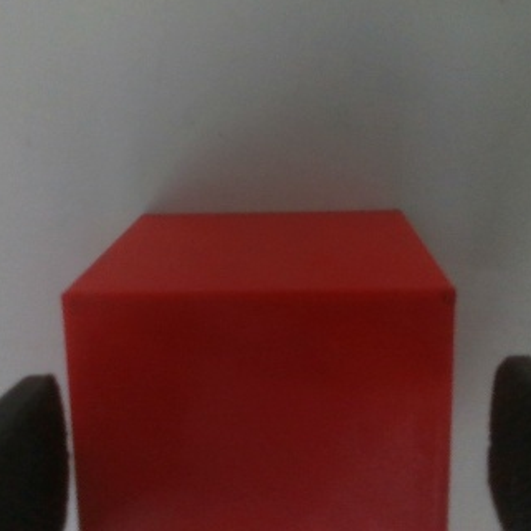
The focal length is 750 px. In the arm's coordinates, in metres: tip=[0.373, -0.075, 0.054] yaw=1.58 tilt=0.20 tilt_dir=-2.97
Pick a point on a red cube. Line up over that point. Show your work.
Red cube: at (262, 323)
Going straight down, the gripper lands at: (291, 416)
Gap right in the image ≈ -0.003 m
Gap up in the image ≈ 0.022 m
Image right, in the arm's axes = (cos(yaw), sin(yaw)) = (cos(1.58), sin(1.58)) = (-0.009, 1.000)
Image up, in the arm's axes = (-sin(yaw), cos(yaw)) = (-1.000, -0.009)
Move = gap right × image right + gap up × image up = -0.003 × (-0.009, 1.000) + 0.022 × (-1.000, -0.009) = (-0.022, -0.003) m
Goal = tip + move = (0.373, -0.075) + (-0.022, -0.003) = (0.351, -0.078) m
Length of the move = √((-0.022)² + (-0.003)²) = 0.022 m
Lined up already (within 0.02 m)? 0.022 ≥ 0.02, so no
